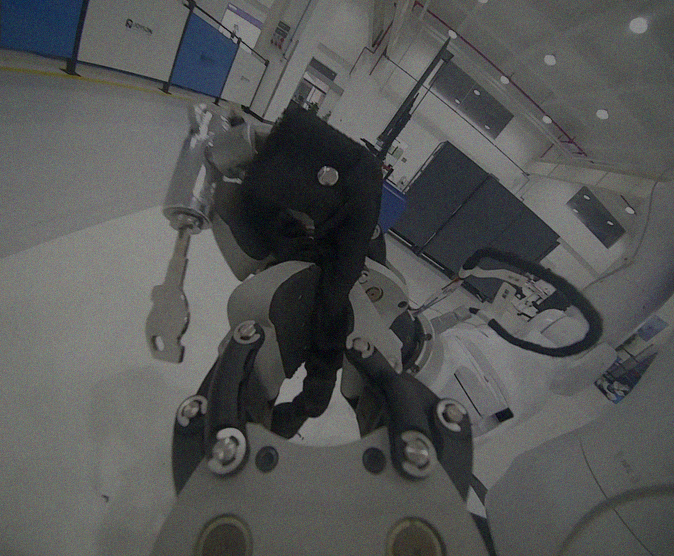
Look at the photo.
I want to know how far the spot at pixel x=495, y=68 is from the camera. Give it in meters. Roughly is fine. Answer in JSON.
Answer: {"value_m": 4.9}
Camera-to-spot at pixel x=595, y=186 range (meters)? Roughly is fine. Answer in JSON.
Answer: {"value_m": 4.9}
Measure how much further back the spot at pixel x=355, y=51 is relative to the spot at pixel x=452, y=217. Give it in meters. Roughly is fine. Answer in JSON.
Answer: {"value_m": 1.4}
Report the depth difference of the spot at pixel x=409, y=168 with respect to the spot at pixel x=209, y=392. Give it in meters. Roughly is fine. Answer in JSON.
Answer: {"value_m": 5.4}
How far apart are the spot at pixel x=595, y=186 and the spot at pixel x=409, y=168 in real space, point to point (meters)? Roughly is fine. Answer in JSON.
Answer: {"value_m": 4.0}
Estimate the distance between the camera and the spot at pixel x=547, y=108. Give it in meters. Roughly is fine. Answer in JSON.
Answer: {"value_m": 5.1}
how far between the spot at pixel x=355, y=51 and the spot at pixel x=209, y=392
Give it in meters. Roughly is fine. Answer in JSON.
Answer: {"value_m": 7.4}
